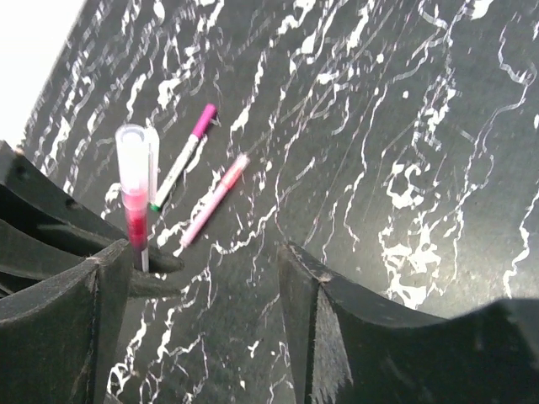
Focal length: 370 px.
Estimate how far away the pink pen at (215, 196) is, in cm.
40.7
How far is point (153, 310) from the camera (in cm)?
41.1
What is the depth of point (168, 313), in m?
0.401
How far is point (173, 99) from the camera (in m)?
0.472
